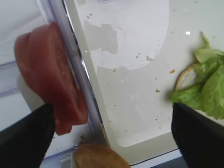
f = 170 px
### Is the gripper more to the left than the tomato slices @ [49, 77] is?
no

